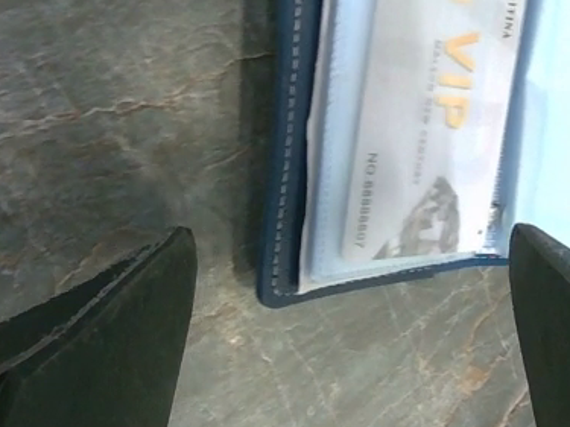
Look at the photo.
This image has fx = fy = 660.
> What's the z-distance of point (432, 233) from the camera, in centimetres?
Its depth is about 18.0 cm.
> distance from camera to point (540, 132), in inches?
Depth: 7.4 in.
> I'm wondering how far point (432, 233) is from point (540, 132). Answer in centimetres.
4.6 cm
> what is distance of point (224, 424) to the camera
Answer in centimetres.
Estimated at 17.8 cm.
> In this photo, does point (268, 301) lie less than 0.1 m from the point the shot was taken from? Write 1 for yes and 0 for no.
0
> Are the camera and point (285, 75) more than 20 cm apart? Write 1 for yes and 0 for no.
0
